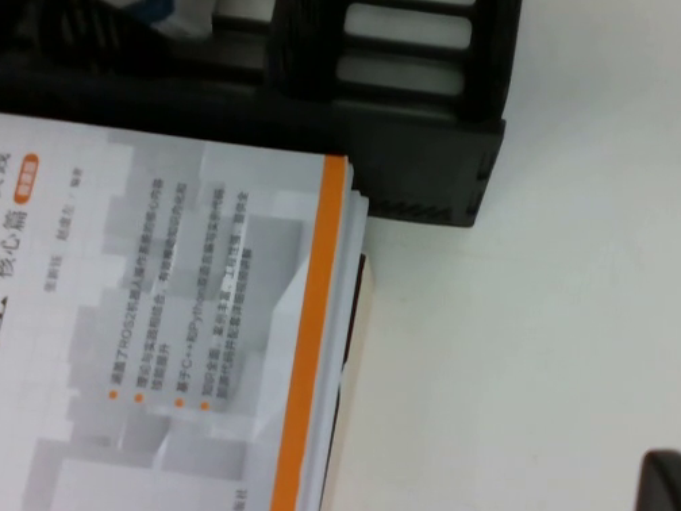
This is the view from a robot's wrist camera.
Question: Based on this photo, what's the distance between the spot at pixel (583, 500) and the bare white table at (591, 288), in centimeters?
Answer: approximately 9.0 centimetres

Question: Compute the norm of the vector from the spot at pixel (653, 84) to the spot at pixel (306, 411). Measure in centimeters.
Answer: approximately 23.8 centimetres

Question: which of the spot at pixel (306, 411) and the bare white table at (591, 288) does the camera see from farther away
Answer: the bare white table at (591, 288)

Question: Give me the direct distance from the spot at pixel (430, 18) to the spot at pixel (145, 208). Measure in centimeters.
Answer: approximately 18.5 centimetres

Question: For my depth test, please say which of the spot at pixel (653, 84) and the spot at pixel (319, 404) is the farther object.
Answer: the spot at pixel (653, 84)

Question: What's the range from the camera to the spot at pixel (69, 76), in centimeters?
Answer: approximately 29.3 centimetres

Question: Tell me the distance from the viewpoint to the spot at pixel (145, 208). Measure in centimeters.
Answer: approximately 29.1 centimetres

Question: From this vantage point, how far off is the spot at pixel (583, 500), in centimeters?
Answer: approximately 32.5 centimetres

